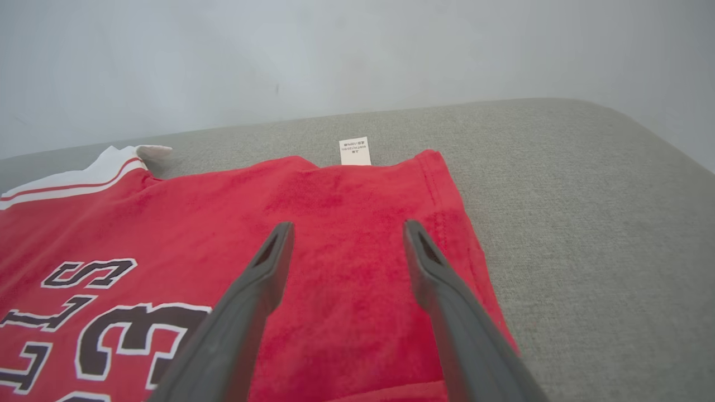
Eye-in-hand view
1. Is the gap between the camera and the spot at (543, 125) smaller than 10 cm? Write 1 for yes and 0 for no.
0
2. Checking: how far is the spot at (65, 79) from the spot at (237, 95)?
The real-world distance between the spot at (65, 79) and the spot at (237, 95) is approximately 32.7 cm.
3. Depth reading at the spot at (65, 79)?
From the lens, the spot at (65, 79) is about 47.3 cm away.
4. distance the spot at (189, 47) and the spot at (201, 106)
As the crow flies, the spot at (189, 47) to the spot at (201, 106) is 9.9 cm.
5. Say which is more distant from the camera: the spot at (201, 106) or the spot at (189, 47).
Between the spot at (201, 106) and the spot at (189, 47), the more distant from the lens is the spot at (201, 106).
